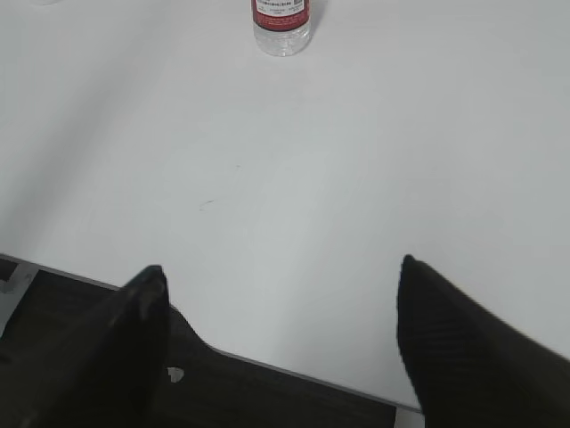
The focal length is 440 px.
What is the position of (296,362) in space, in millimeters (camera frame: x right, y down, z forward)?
(7, 122, 324)

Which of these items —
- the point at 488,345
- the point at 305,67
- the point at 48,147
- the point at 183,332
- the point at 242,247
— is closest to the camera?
the point at 488,345

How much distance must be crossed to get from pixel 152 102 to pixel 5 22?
0.825ft

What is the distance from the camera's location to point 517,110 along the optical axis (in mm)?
446

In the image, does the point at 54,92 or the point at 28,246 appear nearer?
the point at 28,246

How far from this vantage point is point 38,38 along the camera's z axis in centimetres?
52.9

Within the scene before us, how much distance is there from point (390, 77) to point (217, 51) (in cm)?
19.9

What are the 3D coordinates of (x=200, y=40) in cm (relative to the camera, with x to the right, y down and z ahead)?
(-10.2, -18.5, 51.7)

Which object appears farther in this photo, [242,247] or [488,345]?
[242,247]

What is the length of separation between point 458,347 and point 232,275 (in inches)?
11.29

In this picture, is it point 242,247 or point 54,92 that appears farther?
point 54,92

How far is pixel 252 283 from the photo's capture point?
35.7cm

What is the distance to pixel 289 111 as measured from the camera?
455mm

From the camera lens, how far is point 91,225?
0.392m

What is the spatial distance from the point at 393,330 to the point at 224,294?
0.134 meters

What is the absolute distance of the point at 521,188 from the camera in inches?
15.62

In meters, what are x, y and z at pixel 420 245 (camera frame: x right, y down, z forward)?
(0.113, 0.041, 0.370)

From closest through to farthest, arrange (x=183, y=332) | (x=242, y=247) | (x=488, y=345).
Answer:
(x=488, y=345)
(x=183, y=332)
(x=242, y=247)

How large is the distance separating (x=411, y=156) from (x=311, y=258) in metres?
0.144

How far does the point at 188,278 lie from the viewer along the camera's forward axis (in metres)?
0.362

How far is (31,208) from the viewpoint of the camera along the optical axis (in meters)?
0.403

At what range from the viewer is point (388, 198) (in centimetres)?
39.6

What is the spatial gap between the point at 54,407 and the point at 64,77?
507 millimetres
